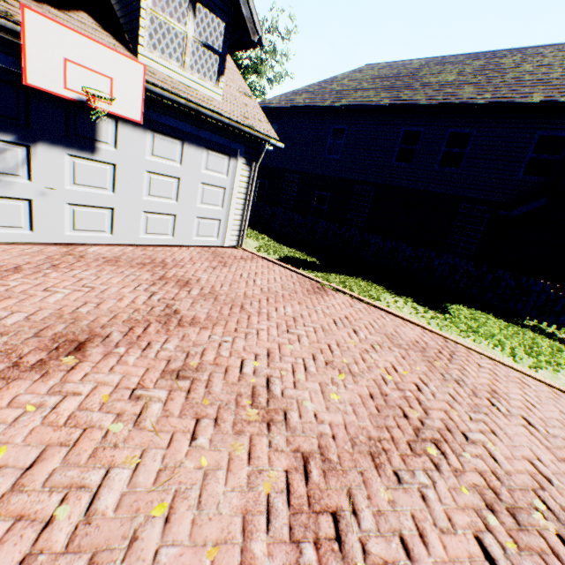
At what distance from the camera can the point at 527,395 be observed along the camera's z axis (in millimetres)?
4605

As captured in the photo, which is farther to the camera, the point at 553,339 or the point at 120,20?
the point at 553,339

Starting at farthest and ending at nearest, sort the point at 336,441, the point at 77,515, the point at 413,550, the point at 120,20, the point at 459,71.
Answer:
the point at 459,71 > the point at 120,20 > the point at 336,441 > the point at 413,550 > the point at 77,515

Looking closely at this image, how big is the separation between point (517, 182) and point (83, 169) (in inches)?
553

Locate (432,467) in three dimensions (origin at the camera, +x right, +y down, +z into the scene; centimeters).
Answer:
(144, 178, 272)

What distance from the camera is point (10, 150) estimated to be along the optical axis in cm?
484

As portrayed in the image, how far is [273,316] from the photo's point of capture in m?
5.07

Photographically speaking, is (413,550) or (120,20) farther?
(120,20)

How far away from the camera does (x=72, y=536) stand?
5.33 ft

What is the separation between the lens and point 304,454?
2508 millimetres

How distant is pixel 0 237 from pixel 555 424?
9492 millimetres

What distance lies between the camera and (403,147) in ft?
43.7

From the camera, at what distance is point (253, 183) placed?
8.79 m

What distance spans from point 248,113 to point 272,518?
9173mm

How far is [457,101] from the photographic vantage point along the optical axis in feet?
38.3

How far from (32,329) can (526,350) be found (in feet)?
29.4

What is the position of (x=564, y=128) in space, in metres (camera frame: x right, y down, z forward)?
(9.85, -5.38, 9.87)

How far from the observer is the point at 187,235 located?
793 cm

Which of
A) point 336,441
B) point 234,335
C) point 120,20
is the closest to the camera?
point 336,441

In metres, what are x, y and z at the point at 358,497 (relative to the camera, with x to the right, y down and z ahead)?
(0.61, 1.71, 2.25)

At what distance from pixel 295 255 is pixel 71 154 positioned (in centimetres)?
651

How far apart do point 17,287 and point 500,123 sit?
1539 centimetres

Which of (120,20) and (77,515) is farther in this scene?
(120,20)
